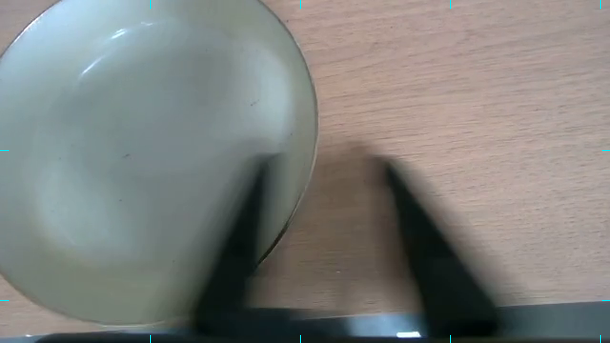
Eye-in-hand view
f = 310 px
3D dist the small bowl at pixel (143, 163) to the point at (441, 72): 17 centimeters
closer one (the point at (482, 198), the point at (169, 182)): the point at (482, 198)
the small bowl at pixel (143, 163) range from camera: 18 centimeters
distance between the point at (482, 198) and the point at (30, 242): 23 centimeters
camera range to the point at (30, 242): 16 centimeters
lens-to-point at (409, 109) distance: 15 centimeters
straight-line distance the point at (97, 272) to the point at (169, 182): 6 centimeters
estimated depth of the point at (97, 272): 16 centimeters
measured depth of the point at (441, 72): 15 centimeters
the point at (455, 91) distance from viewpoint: 15 centimeters
